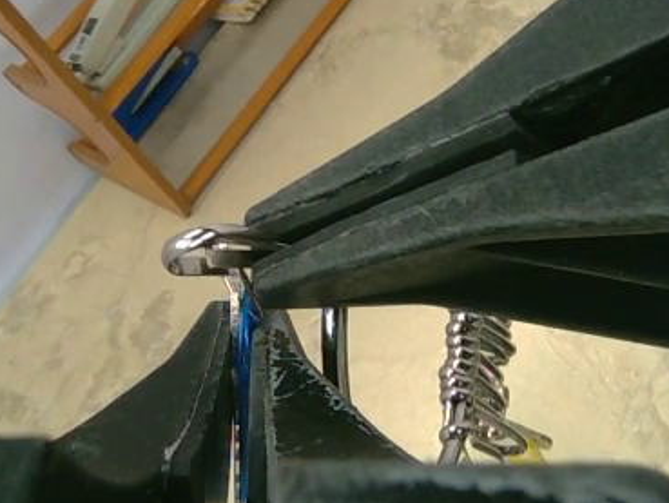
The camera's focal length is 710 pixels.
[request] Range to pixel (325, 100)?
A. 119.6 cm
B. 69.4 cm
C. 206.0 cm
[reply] B.
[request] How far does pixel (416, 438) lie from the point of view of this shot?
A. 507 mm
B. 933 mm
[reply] A.
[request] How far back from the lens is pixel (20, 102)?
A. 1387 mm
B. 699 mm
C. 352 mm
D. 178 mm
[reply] B.
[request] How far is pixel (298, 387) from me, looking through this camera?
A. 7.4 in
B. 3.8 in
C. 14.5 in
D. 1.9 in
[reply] B.
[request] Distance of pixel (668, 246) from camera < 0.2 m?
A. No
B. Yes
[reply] B.
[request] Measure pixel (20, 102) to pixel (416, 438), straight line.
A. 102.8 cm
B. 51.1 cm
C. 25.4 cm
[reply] B.
